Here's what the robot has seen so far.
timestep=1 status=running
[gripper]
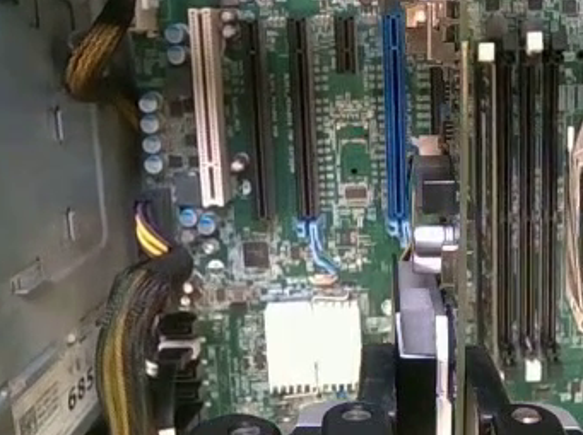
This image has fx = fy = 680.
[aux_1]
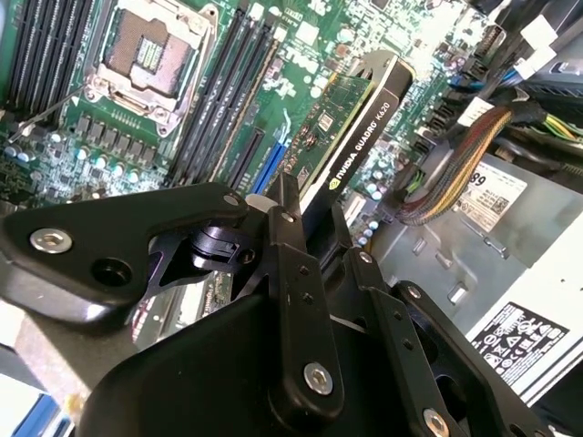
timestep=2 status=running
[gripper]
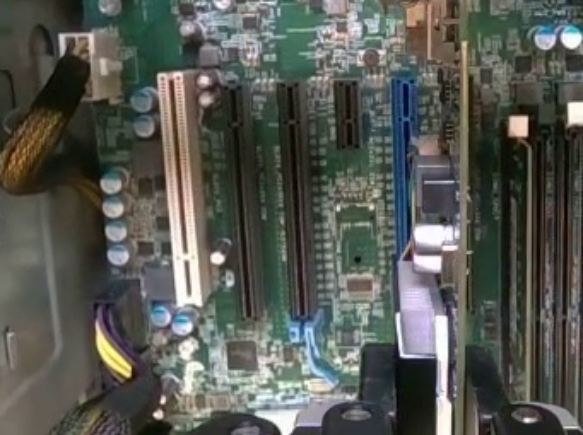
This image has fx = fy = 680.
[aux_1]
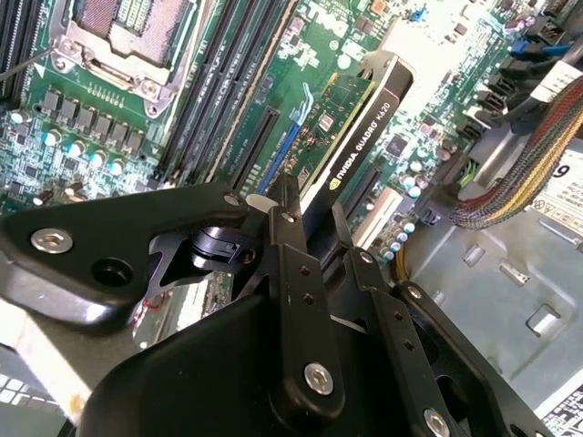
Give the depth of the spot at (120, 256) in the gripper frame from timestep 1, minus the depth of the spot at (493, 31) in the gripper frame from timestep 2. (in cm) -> 7.7 cm
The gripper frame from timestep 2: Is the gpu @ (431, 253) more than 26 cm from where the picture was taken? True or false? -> false
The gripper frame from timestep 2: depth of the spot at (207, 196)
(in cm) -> 25.8 cm
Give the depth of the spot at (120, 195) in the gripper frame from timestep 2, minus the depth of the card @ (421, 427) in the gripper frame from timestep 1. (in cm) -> 10.2 cm
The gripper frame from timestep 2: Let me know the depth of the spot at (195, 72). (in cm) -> 24.2 cm
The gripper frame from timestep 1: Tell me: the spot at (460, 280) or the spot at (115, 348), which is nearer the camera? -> the spot at (460, 280)
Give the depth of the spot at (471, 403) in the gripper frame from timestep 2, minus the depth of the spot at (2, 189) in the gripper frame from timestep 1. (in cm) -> -8.6 cm
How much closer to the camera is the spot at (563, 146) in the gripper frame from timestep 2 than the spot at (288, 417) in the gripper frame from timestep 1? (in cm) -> 10.6 cm
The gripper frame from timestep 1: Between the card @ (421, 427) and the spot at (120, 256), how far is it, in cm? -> 18.7 cm
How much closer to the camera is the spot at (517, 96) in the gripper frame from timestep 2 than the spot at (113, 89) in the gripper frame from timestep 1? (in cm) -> 6.1 cm
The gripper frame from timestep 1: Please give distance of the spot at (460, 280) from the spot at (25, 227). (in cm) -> 15.0 cm
